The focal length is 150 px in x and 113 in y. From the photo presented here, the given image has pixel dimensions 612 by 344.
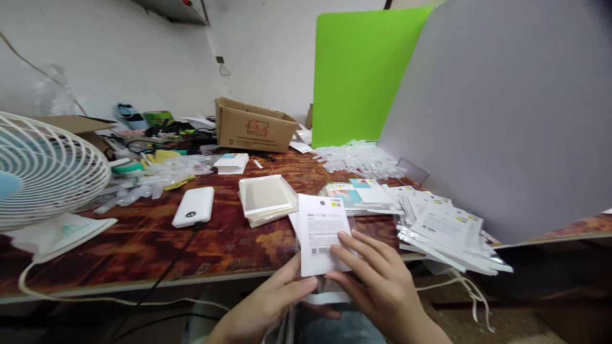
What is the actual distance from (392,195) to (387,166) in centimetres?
24.2

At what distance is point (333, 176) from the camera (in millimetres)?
570

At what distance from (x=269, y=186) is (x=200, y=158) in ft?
1.208

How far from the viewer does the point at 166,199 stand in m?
0.428

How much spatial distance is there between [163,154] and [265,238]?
558mm

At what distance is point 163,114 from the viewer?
1016 millimetres

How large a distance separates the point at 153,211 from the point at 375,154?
0.798 metres

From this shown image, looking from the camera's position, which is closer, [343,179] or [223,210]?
[223,210]

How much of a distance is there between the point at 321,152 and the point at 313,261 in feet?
2.140

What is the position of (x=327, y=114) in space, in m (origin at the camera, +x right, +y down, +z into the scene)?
(0.109, -0.365, 0.699)

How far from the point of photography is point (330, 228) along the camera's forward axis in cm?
22.5

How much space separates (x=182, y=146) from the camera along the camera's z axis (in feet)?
2.282

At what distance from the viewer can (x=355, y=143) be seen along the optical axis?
0.754 m

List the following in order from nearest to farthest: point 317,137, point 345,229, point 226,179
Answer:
point 345,229 < point 226,179 < point 317,137

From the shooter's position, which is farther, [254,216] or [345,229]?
[254,216]

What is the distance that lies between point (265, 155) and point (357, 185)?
1.531 ft

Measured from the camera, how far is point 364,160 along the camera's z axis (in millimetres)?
646

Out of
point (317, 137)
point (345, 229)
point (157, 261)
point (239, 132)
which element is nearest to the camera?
point (345, 229)

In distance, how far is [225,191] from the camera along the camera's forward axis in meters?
0.466

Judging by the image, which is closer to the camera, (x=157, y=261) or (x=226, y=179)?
(x=157, y=261)

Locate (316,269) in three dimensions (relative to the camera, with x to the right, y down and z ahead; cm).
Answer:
(1.5, 15.6, 18.4)

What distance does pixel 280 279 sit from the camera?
0.174m

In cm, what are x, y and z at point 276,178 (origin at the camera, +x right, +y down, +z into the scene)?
(-9.0, 2.0, 48.0)
